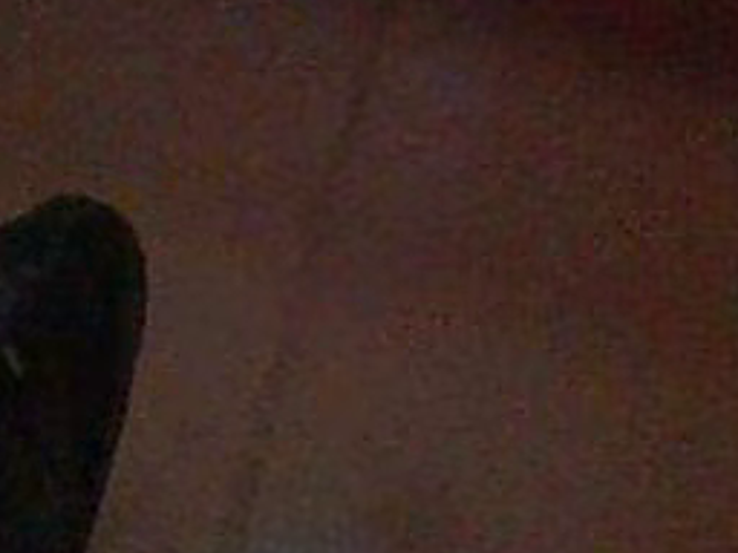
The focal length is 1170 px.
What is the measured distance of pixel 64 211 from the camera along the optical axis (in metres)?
0.093

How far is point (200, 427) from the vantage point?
2.316 feet

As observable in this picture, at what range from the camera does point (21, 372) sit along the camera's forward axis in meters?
0.073

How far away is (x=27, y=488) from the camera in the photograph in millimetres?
75

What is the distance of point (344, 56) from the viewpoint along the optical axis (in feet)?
2.482

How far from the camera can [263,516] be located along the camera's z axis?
0.693m

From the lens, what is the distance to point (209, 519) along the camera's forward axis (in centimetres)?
69.3
